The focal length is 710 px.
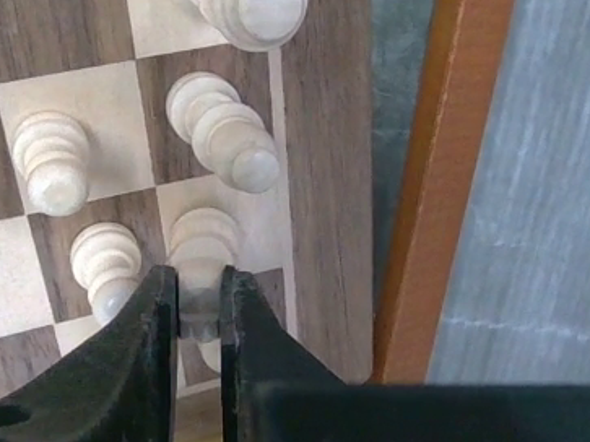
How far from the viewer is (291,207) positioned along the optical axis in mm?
180

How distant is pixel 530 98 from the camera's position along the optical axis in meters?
0.222

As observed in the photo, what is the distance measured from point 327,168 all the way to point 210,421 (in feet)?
0.267

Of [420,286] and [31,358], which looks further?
[420,286]

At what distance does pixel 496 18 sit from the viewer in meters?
0.178

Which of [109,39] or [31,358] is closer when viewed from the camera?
[109,39]

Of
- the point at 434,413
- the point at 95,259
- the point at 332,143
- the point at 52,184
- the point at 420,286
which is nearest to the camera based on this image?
the point at 434,413

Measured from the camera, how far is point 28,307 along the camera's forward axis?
0.542 ft

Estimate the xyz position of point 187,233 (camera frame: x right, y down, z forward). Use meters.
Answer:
(-0.026, 0.003, 0.169)

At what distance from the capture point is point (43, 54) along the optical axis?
0.461 feet

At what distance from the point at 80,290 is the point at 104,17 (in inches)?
2.60

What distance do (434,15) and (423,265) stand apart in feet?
0.228

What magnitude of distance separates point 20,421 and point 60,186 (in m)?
0.094

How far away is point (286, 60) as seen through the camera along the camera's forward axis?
16.1 centimetres

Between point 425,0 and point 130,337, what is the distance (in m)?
0.136

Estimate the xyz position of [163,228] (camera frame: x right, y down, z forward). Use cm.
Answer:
(-3.2, 0.2, 16.9)

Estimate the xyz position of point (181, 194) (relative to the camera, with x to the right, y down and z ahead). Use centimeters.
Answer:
(-2.7, -0.6, 16.7)

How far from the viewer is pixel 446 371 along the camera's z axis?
0.265 metres

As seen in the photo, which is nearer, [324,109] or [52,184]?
[52,184]

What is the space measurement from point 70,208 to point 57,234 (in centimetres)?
3.3

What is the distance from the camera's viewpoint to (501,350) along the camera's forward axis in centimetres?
27.0

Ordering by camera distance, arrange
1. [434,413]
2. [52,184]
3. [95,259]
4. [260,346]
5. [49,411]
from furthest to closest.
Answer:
[95,259], [52,184], [260,346], [49,411], [434,413]

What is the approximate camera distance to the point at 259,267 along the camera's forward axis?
184mm
